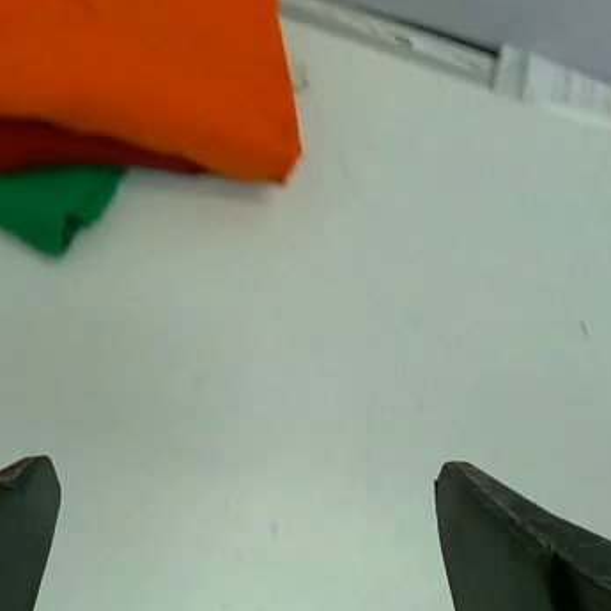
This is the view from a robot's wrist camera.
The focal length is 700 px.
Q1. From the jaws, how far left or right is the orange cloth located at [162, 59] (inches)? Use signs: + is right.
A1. -2.2

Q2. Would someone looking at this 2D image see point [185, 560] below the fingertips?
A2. yes

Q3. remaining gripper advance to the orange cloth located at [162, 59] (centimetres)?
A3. 30.8

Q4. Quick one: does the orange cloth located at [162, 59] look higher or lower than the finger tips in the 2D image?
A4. higher

